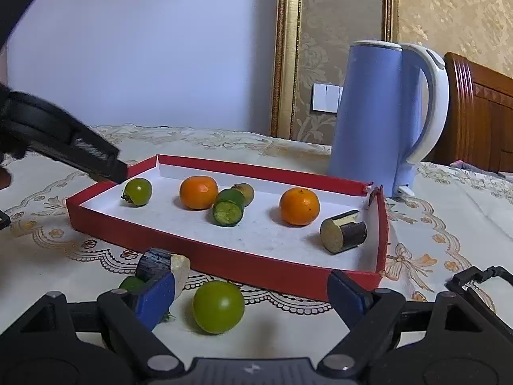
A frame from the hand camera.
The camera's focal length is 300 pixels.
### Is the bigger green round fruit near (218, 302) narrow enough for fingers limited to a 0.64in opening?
No.

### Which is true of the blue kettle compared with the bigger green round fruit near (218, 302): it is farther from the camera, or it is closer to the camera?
Farther.

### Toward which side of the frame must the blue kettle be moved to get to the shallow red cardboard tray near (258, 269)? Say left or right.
Left.

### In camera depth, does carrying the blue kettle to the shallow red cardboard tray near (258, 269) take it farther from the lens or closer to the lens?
Closer.

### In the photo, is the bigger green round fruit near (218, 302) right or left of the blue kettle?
Left.

